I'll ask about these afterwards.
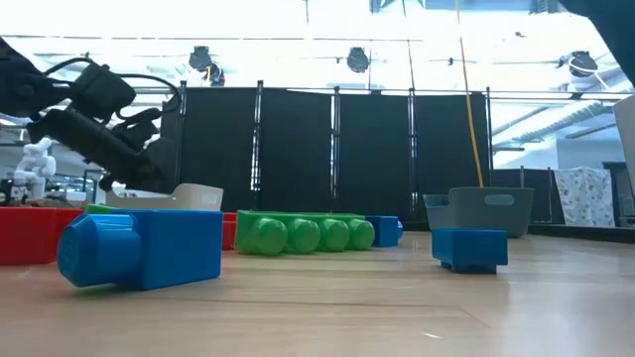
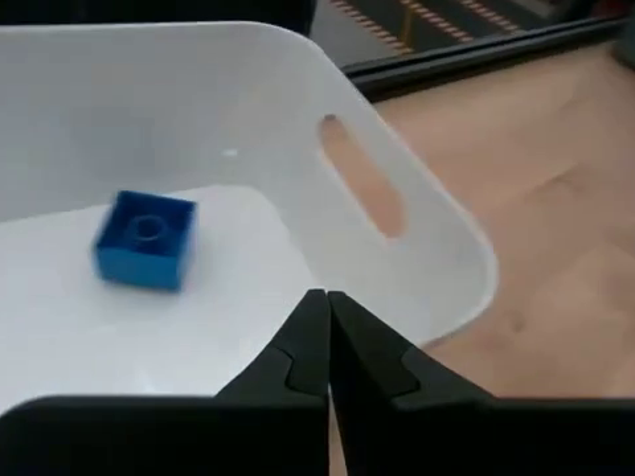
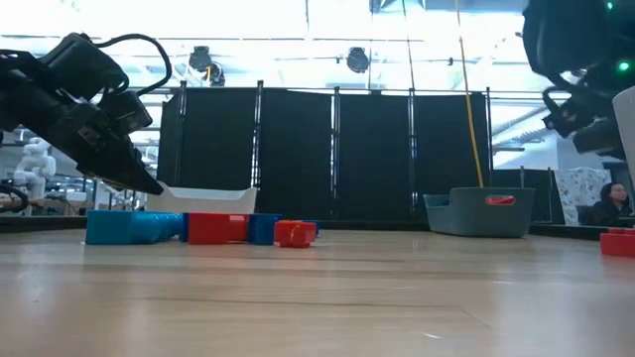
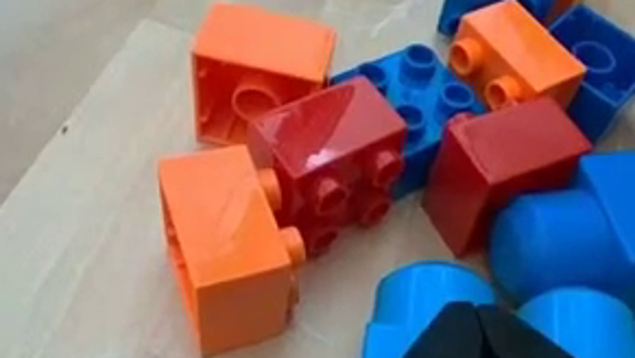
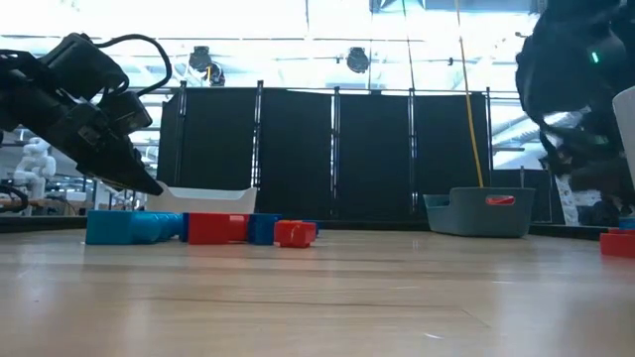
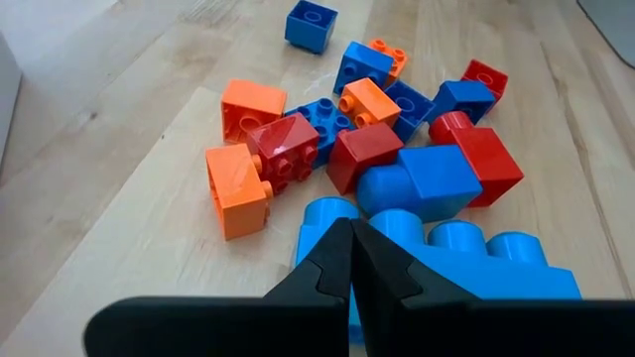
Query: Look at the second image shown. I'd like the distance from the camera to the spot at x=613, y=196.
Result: ~0.296 m
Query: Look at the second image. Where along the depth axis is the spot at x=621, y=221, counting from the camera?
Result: ~0.280 m
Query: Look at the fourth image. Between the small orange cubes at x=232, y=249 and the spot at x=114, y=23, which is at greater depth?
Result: the spot at x=114, y=23
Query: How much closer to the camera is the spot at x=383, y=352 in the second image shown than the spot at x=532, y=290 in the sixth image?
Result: 0.063 m
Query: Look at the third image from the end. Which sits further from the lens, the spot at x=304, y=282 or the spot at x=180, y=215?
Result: the spot at x=304, y=282
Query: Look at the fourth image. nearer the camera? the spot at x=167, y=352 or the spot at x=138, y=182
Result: the spot at x=167, y=352
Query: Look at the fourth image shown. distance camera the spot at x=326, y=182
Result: ~0.157 m
